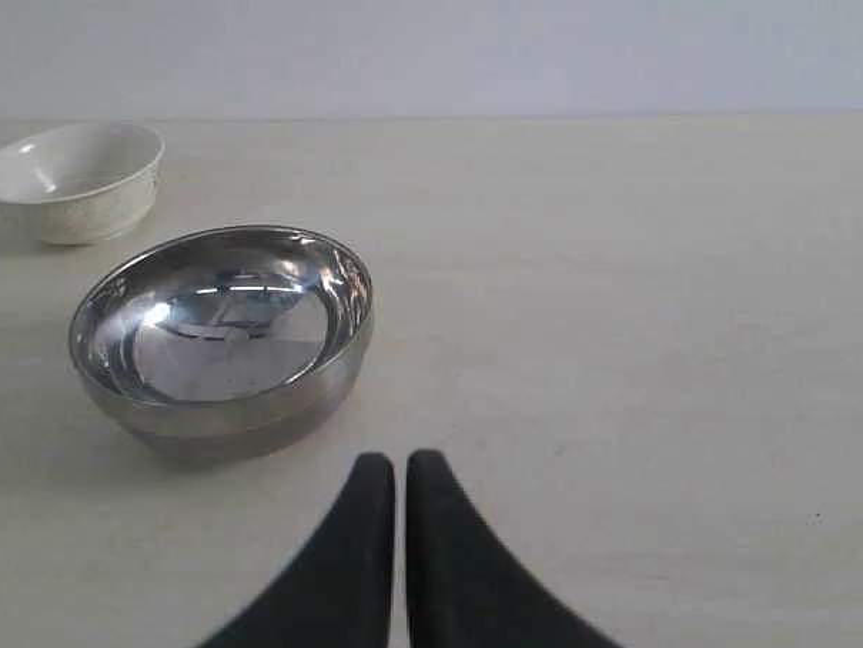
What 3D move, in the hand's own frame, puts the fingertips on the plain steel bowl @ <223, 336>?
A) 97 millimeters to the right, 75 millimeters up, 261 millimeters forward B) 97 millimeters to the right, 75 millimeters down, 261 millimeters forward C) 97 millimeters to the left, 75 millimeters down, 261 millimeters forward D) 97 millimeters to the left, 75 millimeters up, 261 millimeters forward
C)
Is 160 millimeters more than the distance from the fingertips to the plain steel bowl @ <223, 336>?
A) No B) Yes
A)
